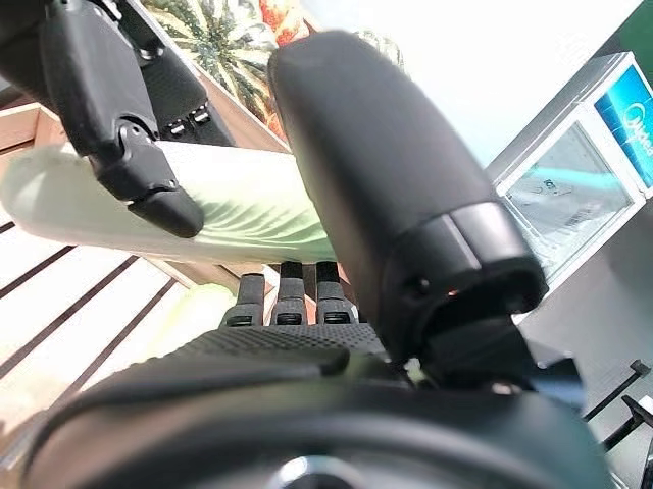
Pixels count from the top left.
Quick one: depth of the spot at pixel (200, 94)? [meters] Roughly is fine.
0.21
